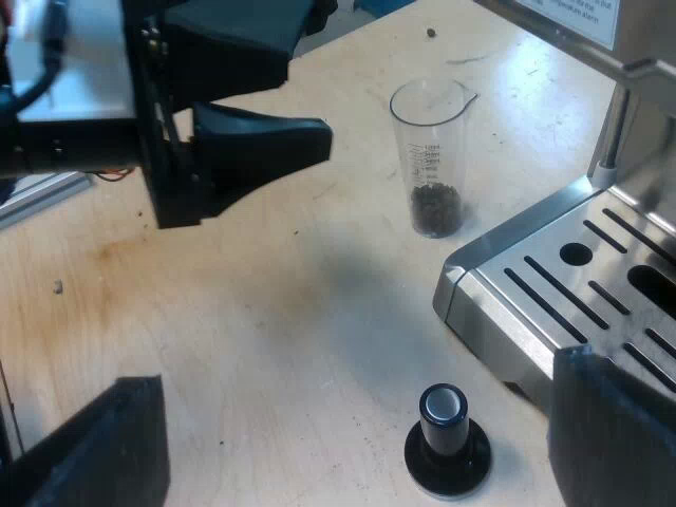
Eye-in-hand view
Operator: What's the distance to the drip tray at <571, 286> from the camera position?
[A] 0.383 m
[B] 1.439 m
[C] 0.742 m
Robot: [A] 0.383 m
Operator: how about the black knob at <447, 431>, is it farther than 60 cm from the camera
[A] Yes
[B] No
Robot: [B] No
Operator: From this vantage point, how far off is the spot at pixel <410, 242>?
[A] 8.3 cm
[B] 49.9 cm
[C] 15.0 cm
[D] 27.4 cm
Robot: [B] 49.9 cm
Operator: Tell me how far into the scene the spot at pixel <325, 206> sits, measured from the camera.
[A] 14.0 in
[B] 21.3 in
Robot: [B] 21.3 in
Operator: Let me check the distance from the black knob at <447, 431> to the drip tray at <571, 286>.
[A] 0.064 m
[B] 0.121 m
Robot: [B] 0.121 m
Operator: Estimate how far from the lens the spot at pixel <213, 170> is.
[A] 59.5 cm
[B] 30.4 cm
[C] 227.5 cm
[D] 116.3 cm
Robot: [B] 30.4 cm
